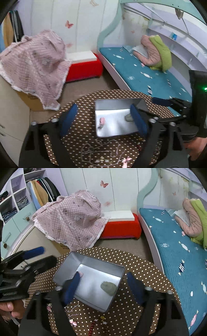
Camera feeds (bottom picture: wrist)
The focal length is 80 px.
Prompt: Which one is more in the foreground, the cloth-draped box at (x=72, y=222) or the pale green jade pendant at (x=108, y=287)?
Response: The pale green jade pendant.

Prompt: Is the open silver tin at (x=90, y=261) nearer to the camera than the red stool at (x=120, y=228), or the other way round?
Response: The open silver tin.

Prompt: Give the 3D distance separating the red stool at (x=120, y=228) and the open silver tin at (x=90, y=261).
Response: 1.010 m.

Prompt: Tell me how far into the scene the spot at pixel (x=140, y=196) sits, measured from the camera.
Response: 0.916 m.

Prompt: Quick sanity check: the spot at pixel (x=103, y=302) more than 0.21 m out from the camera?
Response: No.

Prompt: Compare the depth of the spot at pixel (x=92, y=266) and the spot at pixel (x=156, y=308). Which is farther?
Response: The spot at pixel (x=92, y=266).

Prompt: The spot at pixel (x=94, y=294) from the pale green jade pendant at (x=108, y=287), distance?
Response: 0.042 m.

